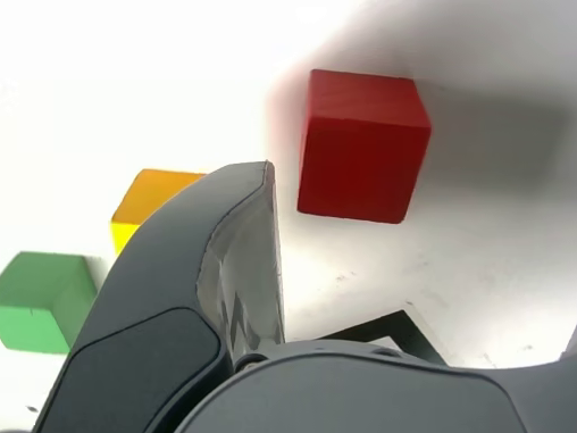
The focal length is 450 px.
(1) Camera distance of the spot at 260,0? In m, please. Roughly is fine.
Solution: 0.16 m
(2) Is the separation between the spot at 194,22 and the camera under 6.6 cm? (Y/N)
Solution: N
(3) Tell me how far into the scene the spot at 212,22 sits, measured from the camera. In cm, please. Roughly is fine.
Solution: 16 cm
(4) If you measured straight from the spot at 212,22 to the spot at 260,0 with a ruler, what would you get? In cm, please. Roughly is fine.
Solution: 2 cm
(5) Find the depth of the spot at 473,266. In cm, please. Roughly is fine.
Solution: 23 cm
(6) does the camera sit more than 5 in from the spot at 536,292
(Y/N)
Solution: Y
